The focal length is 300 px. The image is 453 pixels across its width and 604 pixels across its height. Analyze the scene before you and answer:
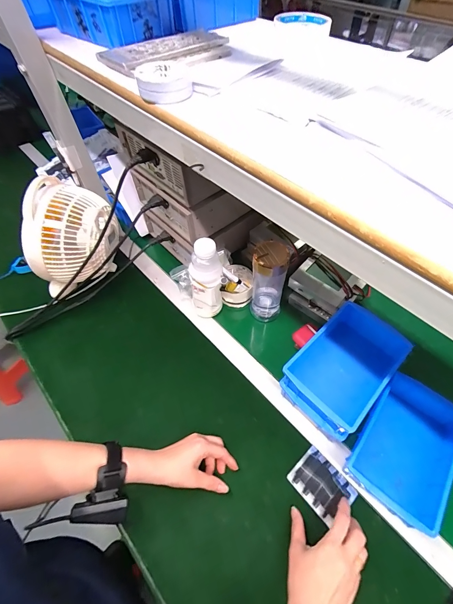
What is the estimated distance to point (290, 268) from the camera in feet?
2.228

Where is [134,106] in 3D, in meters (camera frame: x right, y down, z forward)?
(-0.119, -0.262, 0.382)

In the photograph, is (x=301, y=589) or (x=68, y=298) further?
(x=68, y=298)

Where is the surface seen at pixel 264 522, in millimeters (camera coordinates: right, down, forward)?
(63, 334, 487)

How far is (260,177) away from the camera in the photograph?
280mm

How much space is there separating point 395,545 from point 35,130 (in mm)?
1471

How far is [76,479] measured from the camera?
15.80 inches

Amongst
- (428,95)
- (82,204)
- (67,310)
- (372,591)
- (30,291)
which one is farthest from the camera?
(30,291)

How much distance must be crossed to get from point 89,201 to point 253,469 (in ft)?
2.015

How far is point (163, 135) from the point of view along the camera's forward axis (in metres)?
0.374

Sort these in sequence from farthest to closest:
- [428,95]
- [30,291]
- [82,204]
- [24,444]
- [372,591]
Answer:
[30,291], [82,204], [372,591], [24,444], [428,95]

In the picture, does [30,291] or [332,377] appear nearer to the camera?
[332,377]

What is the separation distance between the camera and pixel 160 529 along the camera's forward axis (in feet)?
1.636

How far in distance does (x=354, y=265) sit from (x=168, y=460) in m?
0.381

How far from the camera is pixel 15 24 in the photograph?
1.490ft

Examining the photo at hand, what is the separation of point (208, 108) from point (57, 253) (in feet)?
1.415

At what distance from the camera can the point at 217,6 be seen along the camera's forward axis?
0.509 metres

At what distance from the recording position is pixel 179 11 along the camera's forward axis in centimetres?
48.6

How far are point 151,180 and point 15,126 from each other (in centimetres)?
81.6

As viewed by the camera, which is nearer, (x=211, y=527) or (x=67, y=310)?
(x=211, y=527)

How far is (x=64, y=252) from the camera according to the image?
63.0 centimetres

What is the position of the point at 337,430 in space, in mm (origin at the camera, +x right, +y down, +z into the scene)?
(181, 203, 486)

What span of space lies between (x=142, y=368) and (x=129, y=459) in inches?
8.75
